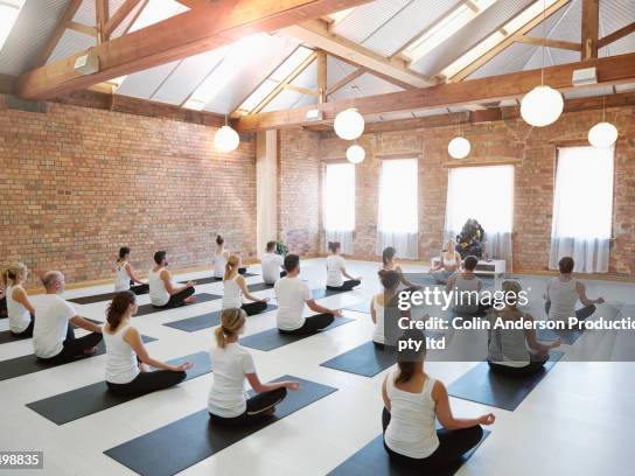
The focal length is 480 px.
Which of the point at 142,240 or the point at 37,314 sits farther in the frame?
the point at 142,240

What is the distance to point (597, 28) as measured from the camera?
5437 millimetres

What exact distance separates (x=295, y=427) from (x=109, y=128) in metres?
6.35

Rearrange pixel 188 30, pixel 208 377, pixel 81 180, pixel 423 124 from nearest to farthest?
pixel 208 377 < pixel 188 30 < pixel 81 180 < pixel 423 124

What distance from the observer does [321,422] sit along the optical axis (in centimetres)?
286

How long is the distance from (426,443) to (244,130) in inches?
315

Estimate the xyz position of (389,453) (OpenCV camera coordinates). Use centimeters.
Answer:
(36, 108, 238)

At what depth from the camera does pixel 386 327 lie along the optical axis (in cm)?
417

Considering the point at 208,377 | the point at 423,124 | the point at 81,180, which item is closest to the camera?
the point at 208,377

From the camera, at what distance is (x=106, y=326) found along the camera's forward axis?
3.11m

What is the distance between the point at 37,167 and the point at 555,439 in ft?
22.9

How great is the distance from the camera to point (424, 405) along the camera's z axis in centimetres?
215

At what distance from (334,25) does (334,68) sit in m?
2.67

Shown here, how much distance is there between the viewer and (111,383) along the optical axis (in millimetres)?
3222

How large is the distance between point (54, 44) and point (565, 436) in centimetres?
699

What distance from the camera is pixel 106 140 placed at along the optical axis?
24.6 feet

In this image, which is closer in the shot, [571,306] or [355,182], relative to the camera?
[571,306]

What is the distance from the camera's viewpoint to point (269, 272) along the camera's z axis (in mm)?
7187

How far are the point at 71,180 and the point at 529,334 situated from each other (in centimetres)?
653

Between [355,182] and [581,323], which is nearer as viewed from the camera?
[581,323]

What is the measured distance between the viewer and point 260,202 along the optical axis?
32.8ft

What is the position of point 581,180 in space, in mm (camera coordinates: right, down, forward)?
(4427, -968, 7974)

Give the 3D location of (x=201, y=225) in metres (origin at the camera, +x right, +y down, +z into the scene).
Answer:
(-2.17, -0.23, 8.96)
